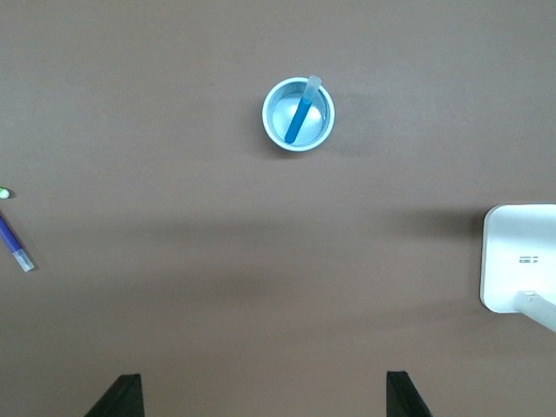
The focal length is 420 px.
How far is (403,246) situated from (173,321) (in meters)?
0.387

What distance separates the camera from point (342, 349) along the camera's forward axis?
657 mm

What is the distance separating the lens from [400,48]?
0.595 metres

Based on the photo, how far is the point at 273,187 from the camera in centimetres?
63.3

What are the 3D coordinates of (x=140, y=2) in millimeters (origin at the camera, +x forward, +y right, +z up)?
(613, -197, 296)

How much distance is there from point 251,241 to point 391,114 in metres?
0.283

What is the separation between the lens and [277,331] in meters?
0.661

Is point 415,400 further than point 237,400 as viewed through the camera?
No

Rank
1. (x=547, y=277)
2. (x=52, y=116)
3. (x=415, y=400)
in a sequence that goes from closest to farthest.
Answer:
(x=415, y=400) < (x=547, y=277) < (x=52, y=116)

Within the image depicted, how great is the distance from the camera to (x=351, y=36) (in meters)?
0.598

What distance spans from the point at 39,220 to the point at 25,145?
0.385ft

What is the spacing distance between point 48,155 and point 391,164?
52.5 centimetres

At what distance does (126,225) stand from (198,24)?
1.050 ft

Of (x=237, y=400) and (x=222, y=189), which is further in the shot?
(x=237, y=400)

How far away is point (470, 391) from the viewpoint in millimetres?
651

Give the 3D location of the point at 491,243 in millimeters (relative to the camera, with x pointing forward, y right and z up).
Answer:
(602, 318, -52)

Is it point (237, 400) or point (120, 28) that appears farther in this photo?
point (237, 400)

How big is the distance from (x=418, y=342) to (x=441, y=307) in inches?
2.68

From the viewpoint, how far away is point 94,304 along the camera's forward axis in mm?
677

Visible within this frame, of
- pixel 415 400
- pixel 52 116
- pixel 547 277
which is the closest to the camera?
pixel 415 400

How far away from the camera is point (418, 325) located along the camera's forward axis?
64.3 centimetres

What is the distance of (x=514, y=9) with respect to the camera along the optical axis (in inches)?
22.69

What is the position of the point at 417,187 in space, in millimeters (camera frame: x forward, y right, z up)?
(617, 210, 31)
